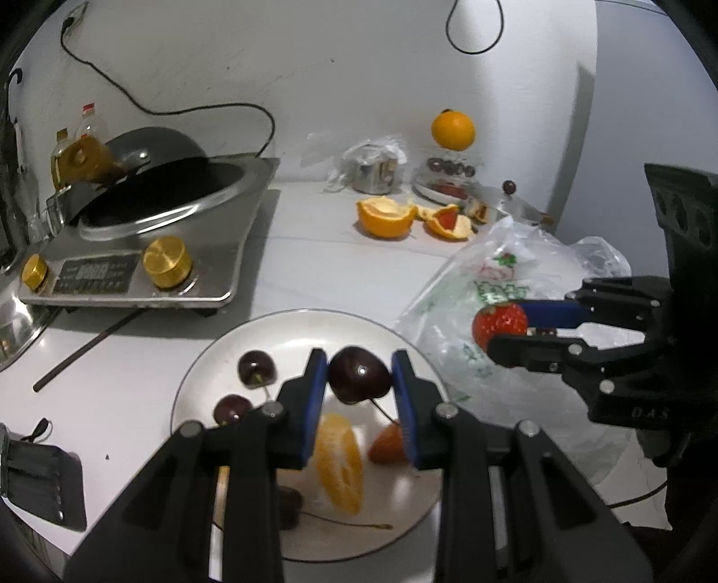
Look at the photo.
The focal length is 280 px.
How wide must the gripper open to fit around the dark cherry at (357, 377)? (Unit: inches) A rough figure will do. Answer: Roughly 1 inch.
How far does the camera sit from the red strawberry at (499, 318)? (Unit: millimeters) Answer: Around 135 millimeters.
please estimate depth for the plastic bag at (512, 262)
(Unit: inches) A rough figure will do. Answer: 11 inches from the camera.
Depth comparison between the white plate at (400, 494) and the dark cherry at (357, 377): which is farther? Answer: The white plate is further away.
